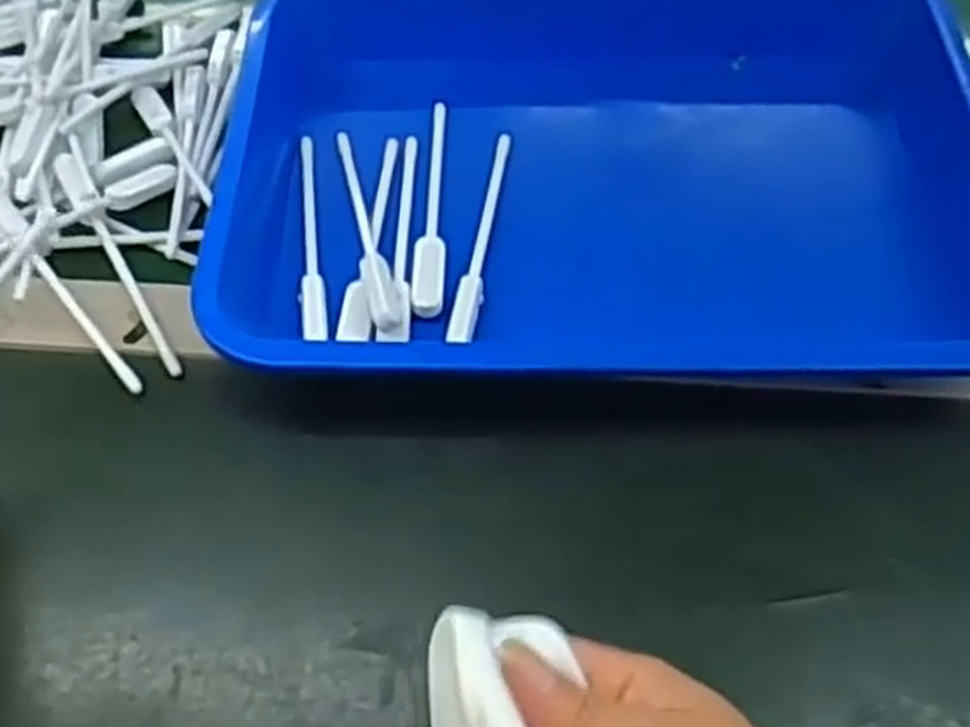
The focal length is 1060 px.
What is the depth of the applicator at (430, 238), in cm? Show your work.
Endpoints: (436, 103), (425, 319)
Physical size ≈ 10.7 cm
Size in the image = √((436 - 425)² + (319 - 103)²) = 216 px
Distance = focal length × physical size / size in the image = 1060 × 10.7 / 216 = 52.5 cm
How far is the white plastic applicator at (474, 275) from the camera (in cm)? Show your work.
Endpoints: (511, 137), (455, 343)
Physical size ≈ 10.2 cm
Size in the image = √((511 - 455)² + (343 - 137)²) = 213 px
Distance = focal length × physical size / size in the image = 1060 × 10.2 / 213 = 50.8 cm
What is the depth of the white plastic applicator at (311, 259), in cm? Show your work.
Endpoints: (303, 137), (316, 342)
Physical size ≈ 9.9 cm
Size in the image = √((316 - 303)² + (342 - 137)²) = 205 px
Distance = focal length × physical size / size in the image = 1060 × 9.9 / 205 = 51.2 cm
